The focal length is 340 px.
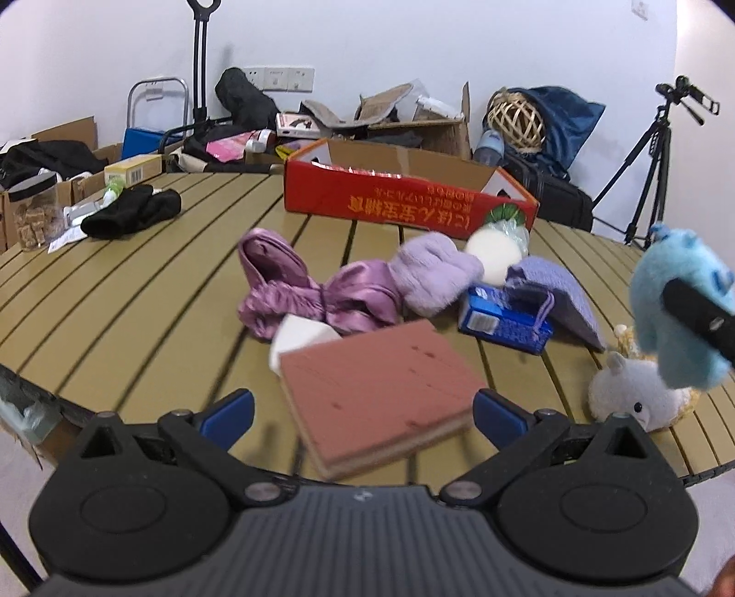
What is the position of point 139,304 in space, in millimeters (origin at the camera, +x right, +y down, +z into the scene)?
(-193, -2, 249)

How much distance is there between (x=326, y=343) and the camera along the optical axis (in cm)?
19.1

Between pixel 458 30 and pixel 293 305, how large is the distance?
1135 mm

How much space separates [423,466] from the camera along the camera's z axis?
16.9cm

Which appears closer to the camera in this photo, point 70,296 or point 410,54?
point 70,296

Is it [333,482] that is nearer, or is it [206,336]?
[333,482]

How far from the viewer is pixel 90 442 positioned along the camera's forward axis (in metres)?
0.065

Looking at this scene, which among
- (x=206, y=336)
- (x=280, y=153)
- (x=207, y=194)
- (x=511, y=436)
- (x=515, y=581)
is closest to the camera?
(x=515, y=581)

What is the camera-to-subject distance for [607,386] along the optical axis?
18.5cm

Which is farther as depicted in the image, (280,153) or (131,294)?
(280,153)

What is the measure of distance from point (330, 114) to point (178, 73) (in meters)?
0.735

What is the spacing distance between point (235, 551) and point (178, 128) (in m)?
0.937

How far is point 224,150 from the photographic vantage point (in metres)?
0.701

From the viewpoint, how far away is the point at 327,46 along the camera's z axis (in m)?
0.881

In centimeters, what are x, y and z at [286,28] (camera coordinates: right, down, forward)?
(-25.9, -93.1, 84.0)

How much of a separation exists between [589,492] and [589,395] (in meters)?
0.192

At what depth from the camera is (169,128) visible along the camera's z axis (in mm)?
1010

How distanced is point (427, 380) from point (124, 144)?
135.8 centimetres

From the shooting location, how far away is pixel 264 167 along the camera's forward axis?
649 millimetres

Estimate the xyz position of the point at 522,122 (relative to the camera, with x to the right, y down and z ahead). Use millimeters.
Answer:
(471, -549, 832)

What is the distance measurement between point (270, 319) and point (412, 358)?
9.9 centimetres

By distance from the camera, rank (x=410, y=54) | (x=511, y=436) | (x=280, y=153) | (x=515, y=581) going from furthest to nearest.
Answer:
(x=410, y=54)
(x=280, y=153)
(x=511, y=436)
(x=515, y=581)

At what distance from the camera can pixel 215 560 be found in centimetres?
3.8
